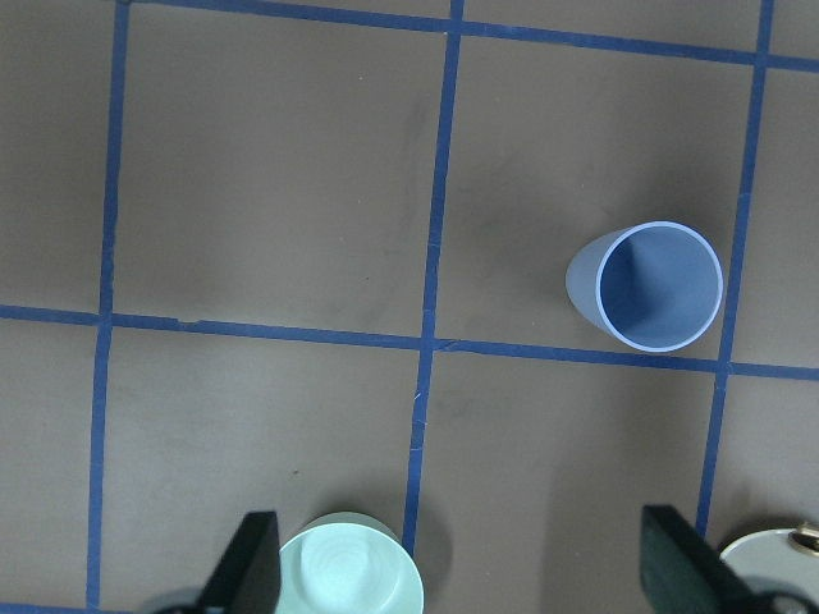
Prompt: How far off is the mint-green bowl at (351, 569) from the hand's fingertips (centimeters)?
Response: 34.8

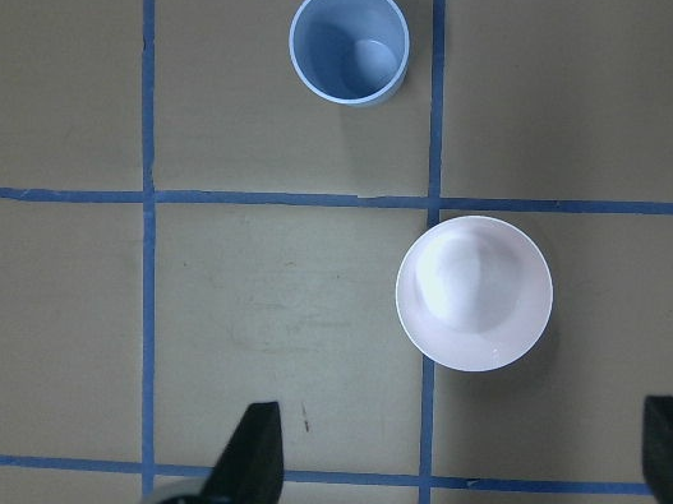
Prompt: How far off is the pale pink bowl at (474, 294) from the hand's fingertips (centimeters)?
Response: 32.5

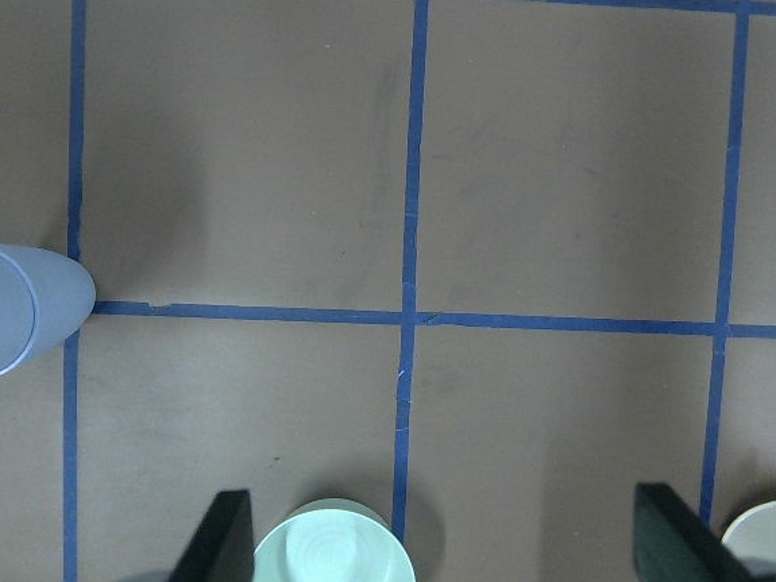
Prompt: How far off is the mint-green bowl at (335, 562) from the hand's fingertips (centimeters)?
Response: 35.2

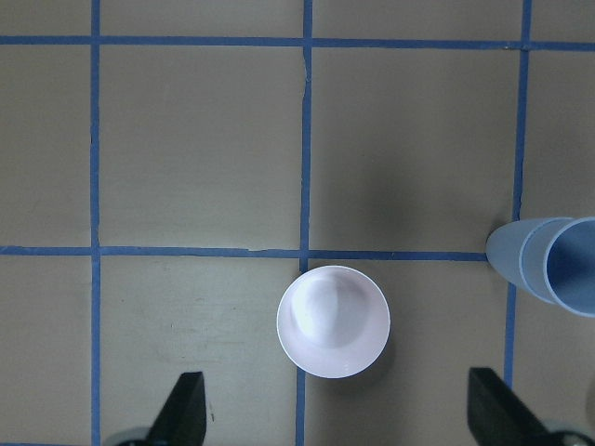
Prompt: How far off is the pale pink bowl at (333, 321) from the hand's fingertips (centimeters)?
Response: 33.0

